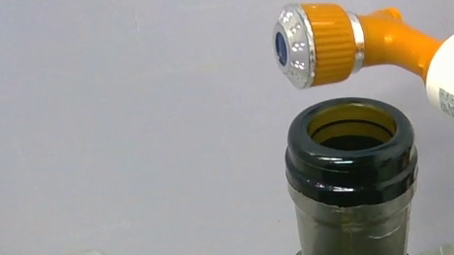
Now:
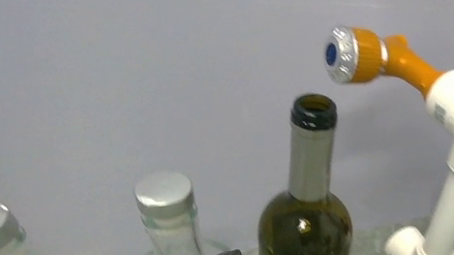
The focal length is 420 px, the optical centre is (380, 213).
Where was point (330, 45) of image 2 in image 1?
[278, 34]
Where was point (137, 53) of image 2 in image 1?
[79, 101]
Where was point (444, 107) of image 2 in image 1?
[452, 91]
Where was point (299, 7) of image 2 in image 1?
[261, 3]
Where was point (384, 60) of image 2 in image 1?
[360, 42]
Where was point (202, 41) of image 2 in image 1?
[152, 71]
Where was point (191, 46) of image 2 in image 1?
[140, 79]
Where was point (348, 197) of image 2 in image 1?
hidden
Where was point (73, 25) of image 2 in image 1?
out of view
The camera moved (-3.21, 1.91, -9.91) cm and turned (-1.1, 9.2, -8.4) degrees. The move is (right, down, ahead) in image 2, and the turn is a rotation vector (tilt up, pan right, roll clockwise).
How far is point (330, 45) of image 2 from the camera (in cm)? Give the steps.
In image 1: (278, 34)
Lens distortion: small
With the camera's turn undone = (278, 34) rotated by (1.1, -9.2, 8.4) degrees = (232, -4)
Parallax in x = 232 - 330 = -98 px
Pixels from centre = 232 - 380 = -148 px
Depth = (focal length * move right - pixels from centre * move ahead) / parallax = (420 * (-3.21) - (-148) * (-9.91)) / (-98) = (-1348.2 - 1466.68) / (-98) = -2814.88 / (-98) = 28.7 cm
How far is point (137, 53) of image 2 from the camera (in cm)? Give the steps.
In image 1: (79, 101)
Lens distortion: small
With the camera's turn undone = (79, 101) rotated by (1.1, -9.2, 8.4) degrees = (-15, 21)
Parallax in x = -15 - 137 = -152 px
Pixels from centre = -15 - 380 = -395 px
Depth = (focal length * move right - pixels from centre * move ahead) / parallax = (420 * (-3.21) - (-395) * (-9.91)) / (-152) = (-1348.2 - 3914.45) / (-152) = -5262.65 / (-152) = 34.6 cm
